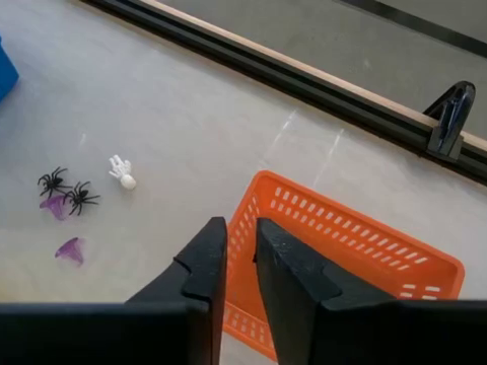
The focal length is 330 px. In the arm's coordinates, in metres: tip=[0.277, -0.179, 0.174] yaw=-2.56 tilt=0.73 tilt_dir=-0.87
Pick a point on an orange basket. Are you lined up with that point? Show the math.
Orange basket: pixel (381, 254)
Spot straight below the gripper: (253, 279)
Error right in the picture ≈ 0.102 m
Error up in the picture ≈ 0.015 m
Picture right, in the arm's axes = (cos(yaw), sin(yaw)) = (cos(-2.56), sin(-2.56)) = (-0.836, -0.549)
Picture up, in the arm's axes = (-sin(yaw), cos(yaw)) = (0.549, -0.836)
Move = error right × picture right + error up × picture up = 0.102 × (-0.836, -0.549) + 0.015 × (0.549, -0.836) = (-0.077, -0.069) m
Goal = tip + move = (0.277, -0.179) + (-0.077, -0.069) = (0.200, -0.248) m
Distance to move = √((-0.077)² + (-0.069)²) = 0.103 m
Lined up (within 0.02 m)? 0.103 ≥ 0.02, so no
